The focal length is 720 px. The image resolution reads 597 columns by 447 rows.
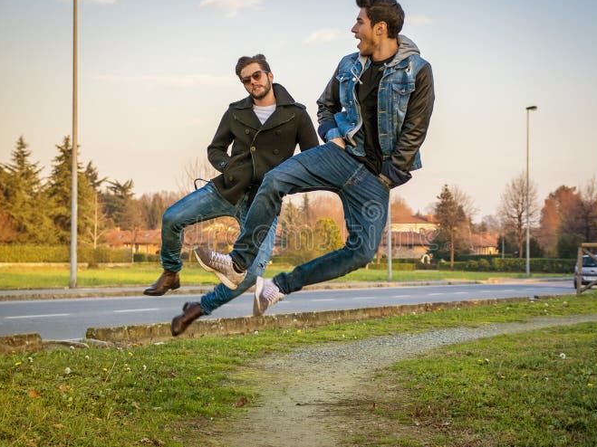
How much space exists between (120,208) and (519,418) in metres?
71.8

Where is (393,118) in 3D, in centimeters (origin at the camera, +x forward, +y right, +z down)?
(284, 38, -42)

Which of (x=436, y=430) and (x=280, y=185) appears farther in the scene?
(x=436, y=430)

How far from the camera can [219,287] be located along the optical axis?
3.19 metres

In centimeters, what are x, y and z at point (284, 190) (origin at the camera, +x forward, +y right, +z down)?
(276, -6, -13)

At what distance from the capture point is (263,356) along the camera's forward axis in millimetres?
15098

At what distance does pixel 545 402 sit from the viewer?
9.76m

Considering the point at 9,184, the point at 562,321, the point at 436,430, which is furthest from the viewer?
the point at 9,184

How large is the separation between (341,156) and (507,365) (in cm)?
1102

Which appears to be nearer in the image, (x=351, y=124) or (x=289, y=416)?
(x=351, y=124)

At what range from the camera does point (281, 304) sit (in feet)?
92.7

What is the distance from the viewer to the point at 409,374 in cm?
1310

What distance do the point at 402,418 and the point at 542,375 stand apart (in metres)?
2.89

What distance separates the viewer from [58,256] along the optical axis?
55.1 metres

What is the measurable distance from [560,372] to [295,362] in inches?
202

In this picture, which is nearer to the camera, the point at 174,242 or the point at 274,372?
the point at 174,242

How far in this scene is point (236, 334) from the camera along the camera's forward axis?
17445 millimetres

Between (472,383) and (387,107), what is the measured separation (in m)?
9.39

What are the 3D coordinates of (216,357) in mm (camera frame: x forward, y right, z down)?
(13860, -1572, 2596)

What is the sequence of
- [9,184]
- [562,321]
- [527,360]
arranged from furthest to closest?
1. [9,184]
2. [562,321]
3. [527,360]

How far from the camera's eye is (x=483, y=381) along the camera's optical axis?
11.5 metres

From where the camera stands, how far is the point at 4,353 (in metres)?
12.3

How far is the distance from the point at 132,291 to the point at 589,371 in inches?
879
